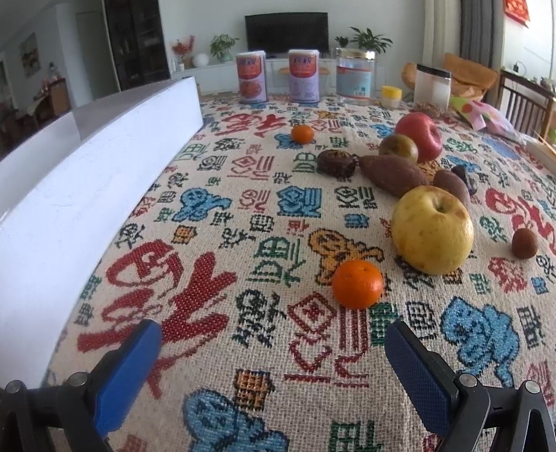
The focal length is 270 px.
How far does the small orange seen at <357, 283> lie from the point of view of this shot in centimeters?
roughly 15.3 centimeters
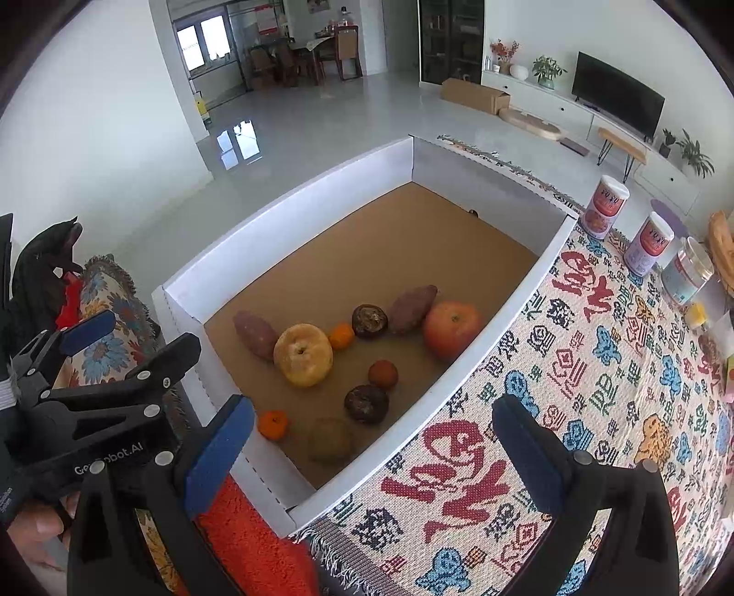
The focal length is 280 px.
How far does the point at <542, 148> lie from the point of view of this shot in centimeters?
roughly 161.4 centimeters
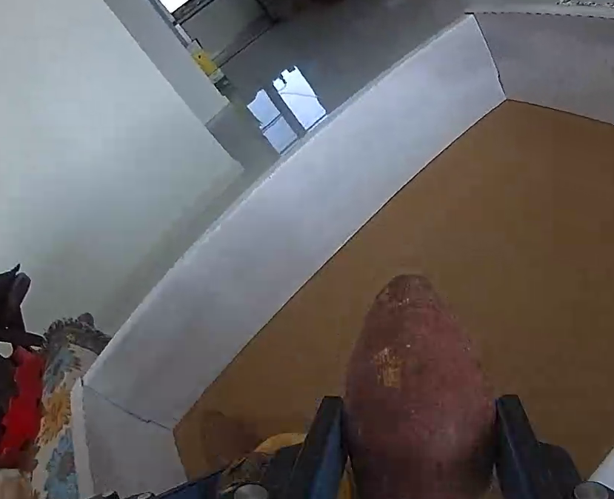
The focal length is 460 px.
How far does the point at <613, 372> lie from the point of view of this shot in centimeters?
roughly 18.8 centimeters
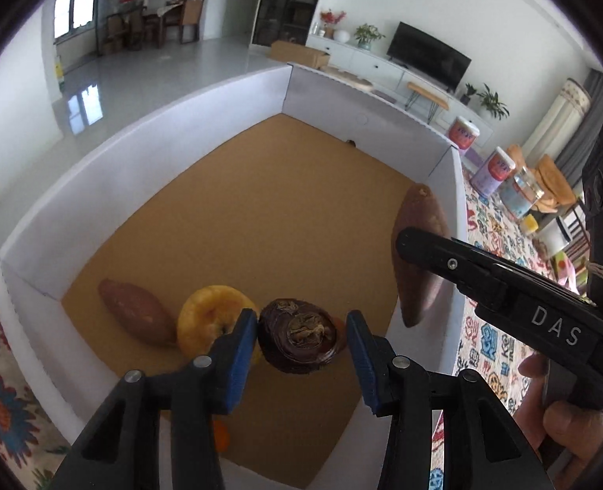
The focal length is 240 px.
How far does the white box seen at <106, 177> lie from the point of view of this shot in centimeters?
roughly 15.8 centimeters
